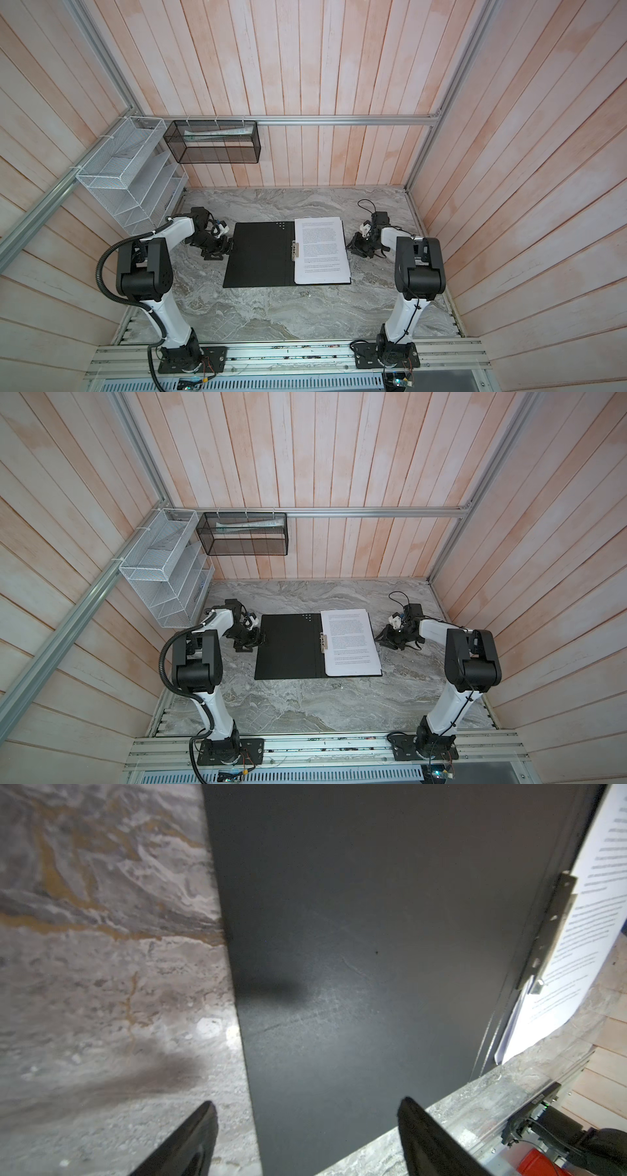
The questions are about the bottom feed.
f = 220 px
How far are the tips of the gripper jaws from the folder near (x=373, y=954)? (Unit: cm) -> 8.1
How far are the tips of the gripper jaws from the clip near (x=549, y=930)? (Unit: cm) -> 25.8
